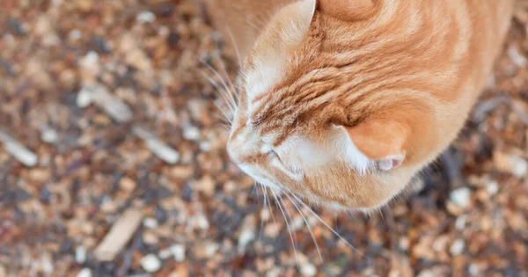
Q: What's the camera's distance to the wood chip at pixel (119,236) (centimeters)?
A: 36.7 centimeters
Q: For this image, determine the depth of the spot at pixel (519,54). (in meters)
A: 0.424 meters
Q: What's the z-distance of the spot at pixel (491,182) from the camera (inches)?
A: 15.3 inches
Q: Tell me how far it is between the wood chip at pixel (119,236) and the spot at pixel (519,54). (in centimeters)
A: 31.3 centimeters
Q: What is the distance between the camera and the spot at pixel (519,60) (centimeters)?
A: 42.2 centimeters
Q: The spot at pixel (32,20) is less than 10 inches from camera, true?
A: no
